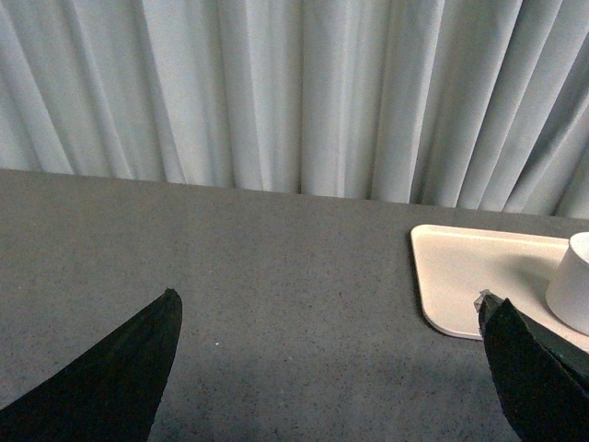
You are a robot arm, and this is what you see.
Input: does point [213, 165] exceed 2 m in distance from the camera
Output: No
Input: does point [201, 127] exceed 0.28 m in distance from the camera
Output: Yes
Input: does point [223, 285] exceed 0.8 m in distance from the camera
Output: No
